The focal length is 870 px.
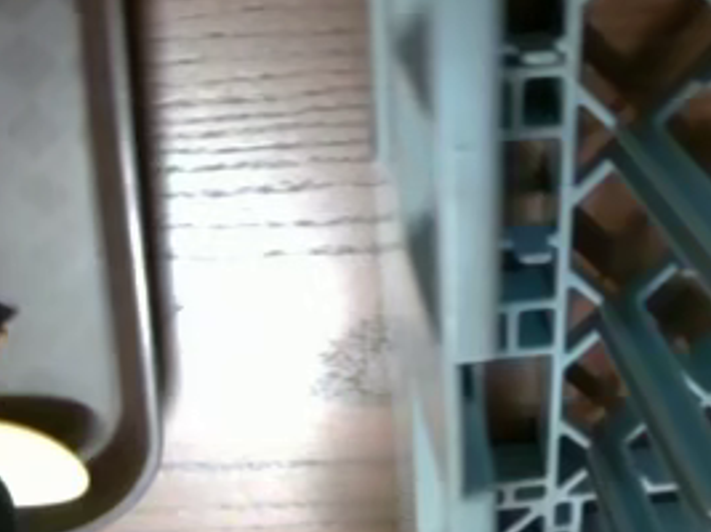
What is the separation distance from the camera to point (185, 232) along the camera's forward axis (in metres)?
0.241

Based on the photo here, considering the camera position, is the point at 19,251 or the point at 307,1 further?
the point at 19,251

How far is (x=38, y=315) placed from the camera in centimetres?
24.9

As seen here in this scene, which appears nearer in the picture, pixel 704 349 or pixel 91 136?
pixel 91 136

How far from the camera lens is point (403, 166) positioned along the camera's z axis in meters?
0.176

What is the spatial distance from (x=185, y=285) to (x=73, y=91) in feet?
0.205

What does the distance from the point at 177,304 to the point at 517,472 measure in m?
0.115

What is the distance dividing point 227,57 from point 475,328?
0.371 ft

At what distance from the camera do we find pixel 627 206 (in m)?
0.233

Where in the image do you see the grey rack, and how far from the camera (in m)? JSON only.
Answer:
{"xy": [462, 158], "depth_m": 0.121}

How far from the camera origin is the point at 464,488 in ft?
0.504

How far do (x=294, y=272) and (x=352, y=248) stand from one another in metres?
0.018

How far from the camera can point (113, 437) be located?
27.1 cm

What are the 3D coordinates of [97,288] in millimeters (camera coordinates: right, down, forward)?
(-71, 6, 245)

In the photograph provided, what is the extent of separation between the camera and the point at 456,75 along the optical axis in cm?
11.5

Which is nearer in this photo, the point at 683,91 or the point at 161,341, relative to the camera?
the point at 683,91

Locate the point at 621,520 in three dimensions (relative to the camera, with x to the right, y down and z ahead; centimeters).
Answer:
(7.5, 7.1, 23.8)

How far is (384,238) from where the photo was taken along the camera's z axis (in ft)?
0.803
